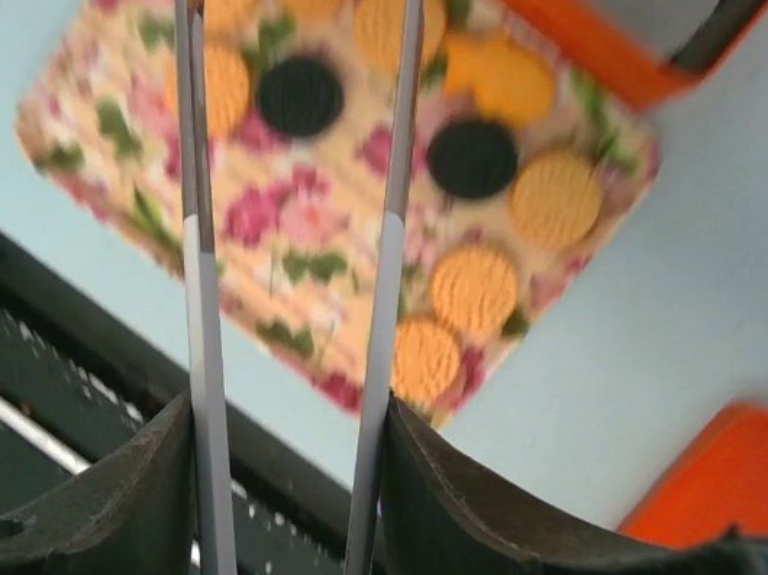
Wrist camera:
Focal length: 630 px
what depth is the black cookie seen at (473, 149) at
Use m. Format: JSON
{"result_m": 0.323}
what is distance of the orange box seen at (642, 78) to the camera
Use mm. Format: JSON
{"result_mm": 283}
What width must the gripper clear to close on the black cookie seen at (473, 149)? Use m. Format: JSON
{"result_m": 0.046}
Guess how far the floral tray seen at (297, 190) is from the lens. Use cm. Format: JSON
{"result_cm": 34.5}
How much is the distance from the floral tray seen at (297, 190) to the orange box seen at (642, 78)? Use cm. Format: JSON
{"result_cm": 17.4}
